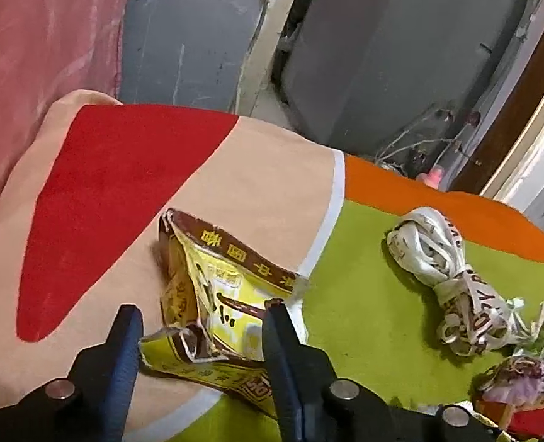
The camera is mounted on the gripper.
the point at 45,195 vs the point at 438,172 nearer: The point at 45,195.
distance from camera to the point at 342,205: 21.8 cm.
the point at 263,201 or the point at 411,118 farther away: The point at 411,118.
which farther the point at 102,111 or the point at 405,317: The point at 102,111.
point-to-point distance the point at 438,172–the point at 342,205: 100.0 cm.
